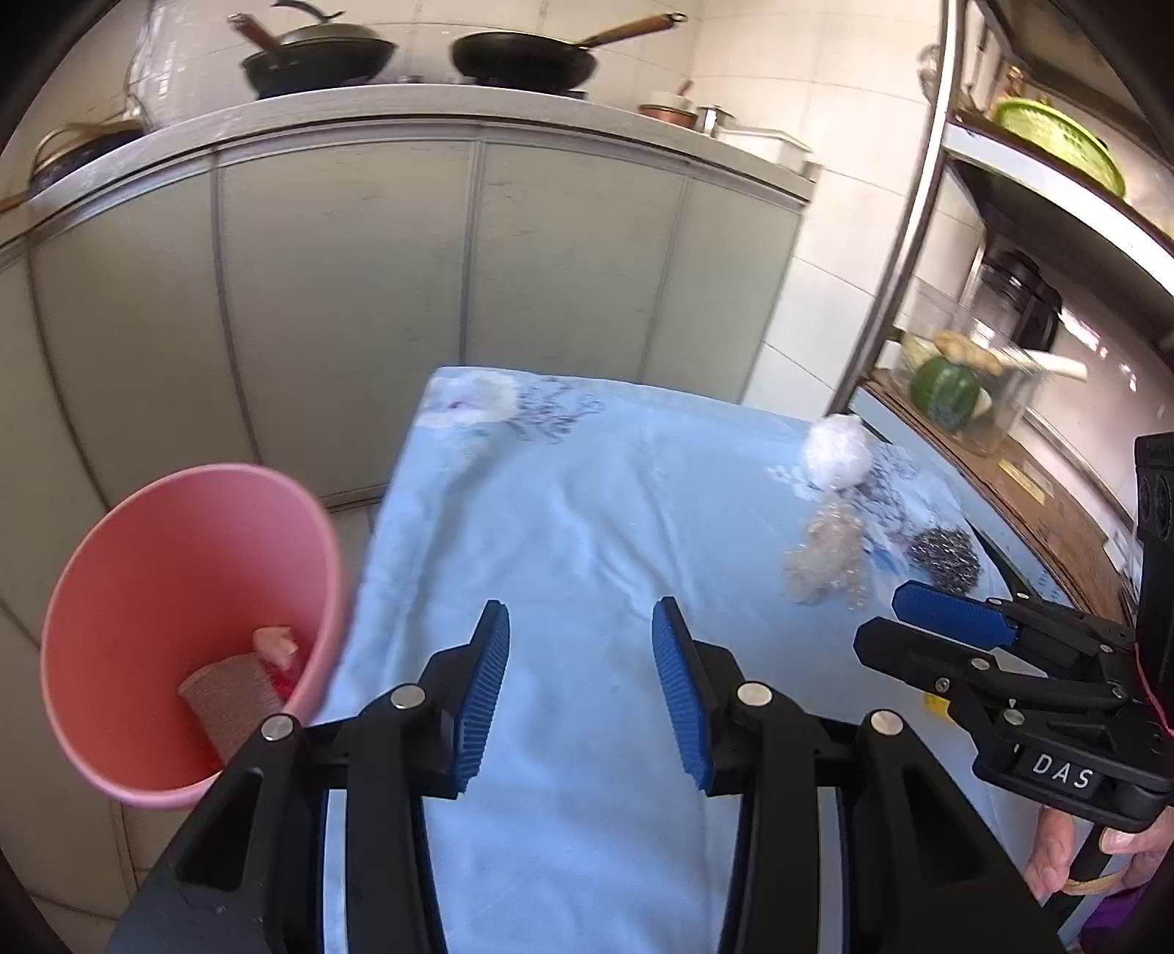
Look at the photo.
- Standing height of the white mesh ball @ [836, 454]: 2.3 inches
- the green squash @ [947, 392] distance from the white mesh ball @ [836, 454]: 10.4 inches
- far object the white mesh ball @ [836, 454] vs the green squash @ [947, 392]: The green squash
